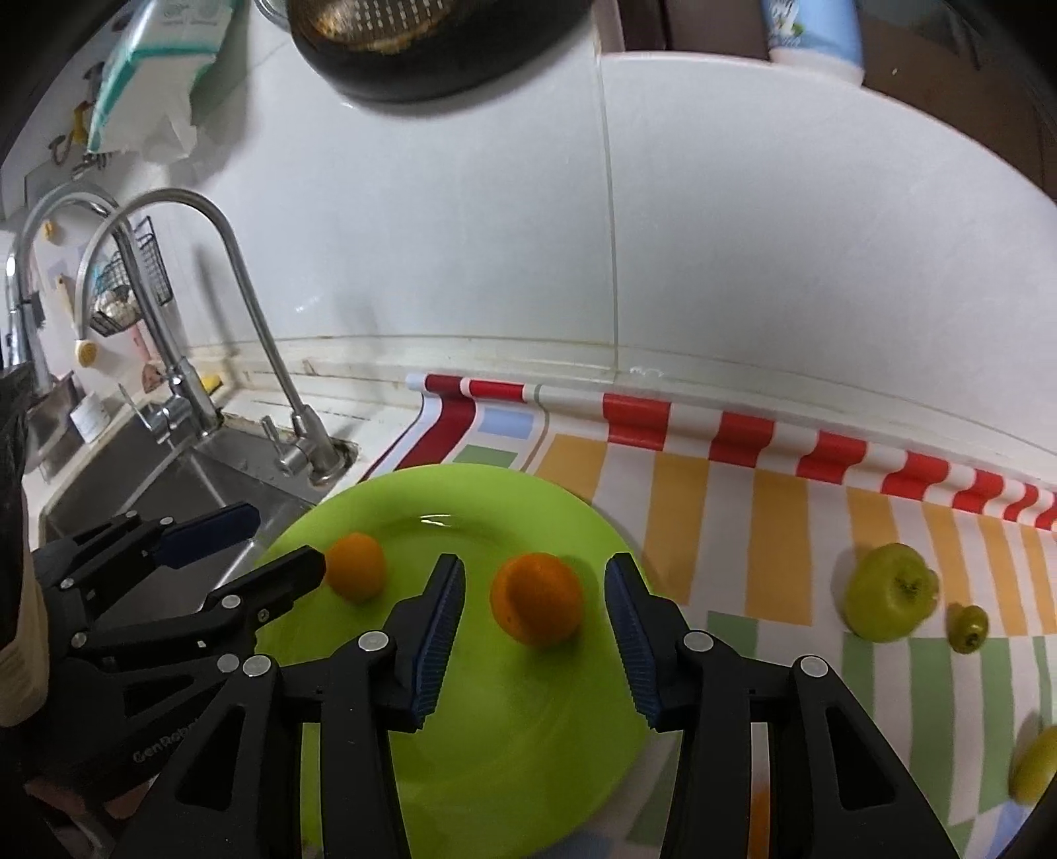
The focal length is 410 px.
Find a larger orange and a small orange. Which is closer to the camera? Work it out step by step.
Larger orange: pixel (537, 598), depth: about 15.3 cm
Small orange: pixel (357, 565), depth: about 18.1 cm
Compare the depths: 15.3 < 18.1
Answer: larger orange
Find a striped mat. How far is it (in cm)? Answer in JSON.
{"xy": [727, 503], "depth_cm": 22.2}
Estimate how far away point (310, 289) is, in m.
0.316
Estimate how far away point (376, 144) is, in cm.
20.4
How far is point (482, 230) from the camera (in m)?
0.230
